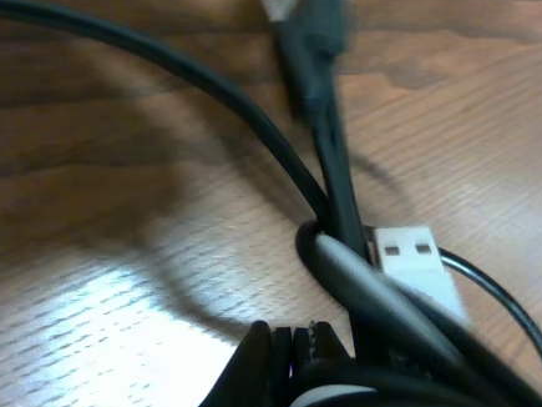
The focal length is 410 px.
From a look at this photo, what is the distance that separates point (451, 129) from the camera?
17.7cm

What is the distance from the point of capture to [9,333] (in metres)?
0.102

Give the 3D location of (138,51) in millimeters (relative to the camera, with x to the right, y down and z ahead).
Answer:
(-33, -39, 104)

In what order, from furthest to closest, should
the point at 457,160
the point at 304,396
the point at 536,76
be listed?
the point at 536,76, the point at 457,160, the point at 304,396

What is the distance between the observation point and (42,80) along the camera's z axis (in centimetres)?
9.5

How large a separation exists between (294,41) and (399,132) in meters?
0.064

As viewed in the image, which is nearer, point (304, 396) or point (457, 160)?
point (304, 396)

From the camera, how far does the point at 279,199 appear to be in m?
0.136

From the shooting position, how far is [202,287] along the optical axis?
0.417 feet

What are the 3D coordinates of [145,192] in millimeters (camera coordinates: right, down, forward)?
(-34, -3, 112)

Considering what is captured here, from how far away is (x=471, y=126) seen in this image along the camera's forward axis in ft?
0.604

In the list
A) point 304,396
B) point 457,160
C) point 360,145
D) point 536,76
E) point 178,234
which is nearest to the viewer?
point 304,396

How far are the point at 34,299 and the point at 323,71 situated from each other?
0.096m

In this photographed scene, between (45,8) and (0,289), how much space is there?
0.216 feet

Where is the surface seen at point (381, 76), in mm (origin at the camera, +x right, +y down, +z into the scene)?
(42, -47, 149)

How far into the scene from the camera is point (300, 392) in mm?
68

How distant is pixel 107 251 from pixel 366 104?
10.0 cm

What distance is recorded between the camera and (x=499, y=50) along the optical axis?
7.27 inches

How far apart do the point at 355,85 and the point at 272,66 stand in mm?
35

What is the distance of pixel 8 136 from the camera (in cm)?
9.4

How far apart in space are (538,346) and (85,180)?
309mm

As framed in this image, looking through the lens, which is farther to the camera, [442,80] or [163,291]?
[442,80]

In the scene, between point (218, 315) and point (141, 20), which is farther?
point (218, 315)
